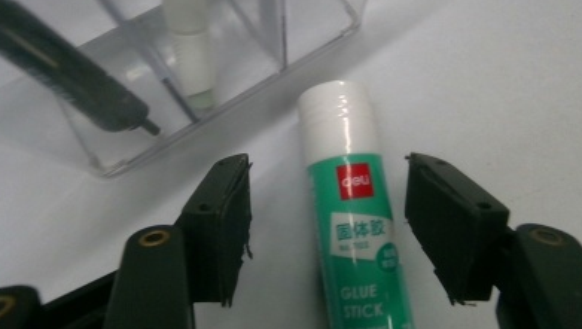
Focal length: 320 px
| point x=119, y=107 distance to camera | 10.2 cm. |
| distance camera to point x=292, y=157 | 12.4 cm. |
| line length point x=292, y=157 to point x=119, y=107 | 6.1 cm. |
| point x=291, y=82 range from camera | 13.2 cm. |
